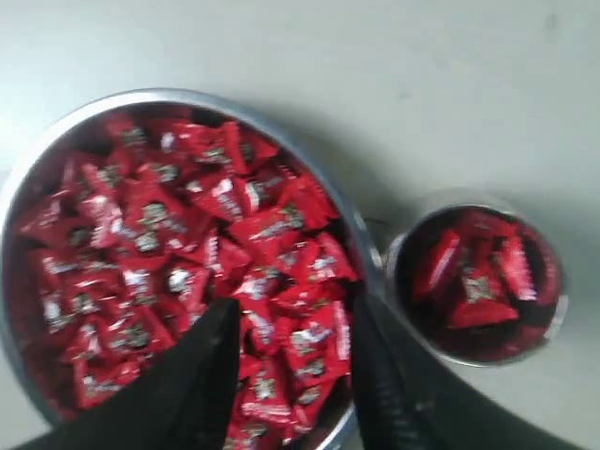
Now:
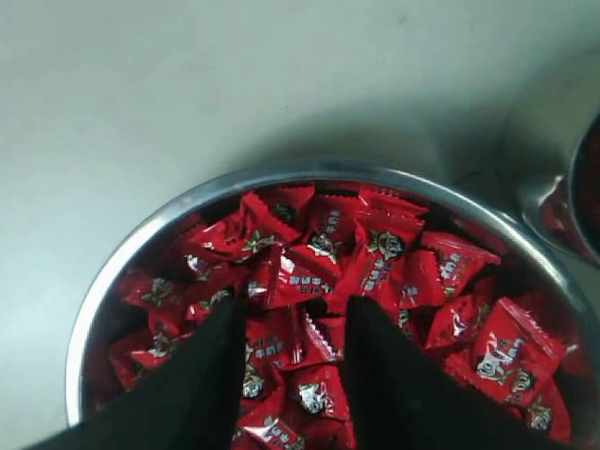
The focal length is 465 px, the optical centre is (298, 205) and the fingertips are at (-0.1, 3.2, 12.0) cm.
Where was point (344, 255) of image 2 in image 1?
[265, 206]
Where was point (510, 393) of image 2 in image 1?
[303, 370]
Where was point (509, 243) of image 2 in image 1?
[367, 274]
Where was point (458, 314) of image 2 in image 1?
[306, 293]
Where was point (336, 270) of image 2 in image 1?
[251, 210]
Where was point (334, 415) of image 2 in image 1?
[184, 302]
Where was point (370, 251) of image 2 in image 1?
[279, 213]
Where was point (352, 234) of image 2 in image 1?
[278, 196]
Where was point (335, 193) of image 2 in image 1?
[289, 168]
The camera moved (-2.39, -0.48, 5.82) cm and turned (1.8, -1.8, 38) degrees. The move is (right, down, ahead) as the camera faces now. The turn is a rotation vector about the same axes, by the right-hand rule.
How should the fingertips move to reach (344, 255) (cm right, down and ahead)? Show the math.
Match in image 1: (265, 206)
Lens distortion: small
With the camera's turn undone = (265, 206) rotated by (-1.8, 1.8, -38) degrees = (291, 235)
Parallax in x = 291 - 344 = -53 px
Pixels from centre = 291 - 298 = -7 px
Depth = (focal length * move right - pixels from centre * move ahead) / parallax = (465 * (-2.39) - (-7) * 5.82) / (-53) = (-1111.35 - (-40.74)) / (-53) = -1070.61 / (-53) = 20.2 cm
Right of the camera = (x - centre x) * depth / focal length = (344 - 298) * 20.2 / 465 = 2.0 cm
Down from the camera = (y - centre y) * depth / focal length = (255 - 205) * 20.2 / 465 = 2.2 cm
From the fingertips = (right, down, depth) - fingertips = (2.0, 2.2, 20.2) - (-0.1, 3.2, 12.0) = (2.1, -1.0, 8.2) cm
If I closed now, would that point be between the fingertips? no
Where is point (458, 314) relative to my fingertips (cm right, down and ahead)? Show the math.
Match in image 1: (306, 293)
Lens distortion: small
With the camera's turn undone = (306, 293) rotated by (-1.8, 1.8, -38) degrees = (377, 279)
Parallax in x = 377 - 458 = -81 px
Pixels from centre = 377 - 298 = 79 px
Depth = (focal length * move right - pixels from centre * move ahead) / parallax = (465 * (-2.39) - 79 * 5.82) / (-81) = (-1111.35 - 459.78) / (-81) = -1571.13 / (-81) = 19.4 cm
Right of the camera = (x - centre x) * depth / focal length = (458 - 298) * 19.4 / 465 = 6.7 cm
Down from the camera = (y - centre y) * depth / focal length = (314 - 205) * 19.4 / 465 = 4.5 cm
From the fingertips = (right, down, depth) - fingertips = (6.7, 4.5, 19.4) - (-0.1, 3.2, 12.0) = (6.8, 1.3, 7.4) cm
If I closed now, would that point be between the fingertips? no
